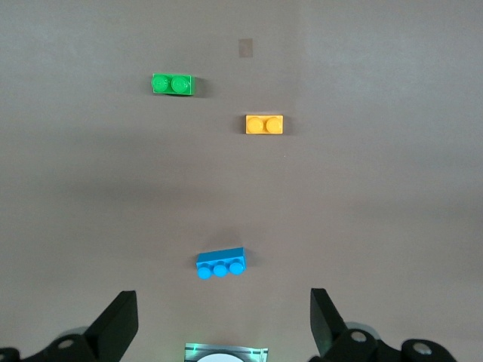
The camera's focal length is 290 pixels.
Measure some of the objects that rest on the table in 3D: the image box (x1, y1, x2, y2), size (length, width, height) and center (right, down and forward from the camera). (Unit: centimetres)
1. green toy brick: [152, 73, 195, 96]; [6.5, 3.1, 5.2]; [-11.2, -16.2, 49.3] cm
2. yellow toy brick: [246, 115, 283, 134]; [6.0, 2.9, 4.9]; [3.8, -10.0, 51.0] cm
3. blue toy brick: [196, 247, 246, 279]; [9.7, 4.0, 4.4]; [-4.0, 16.1, 59.0] cm

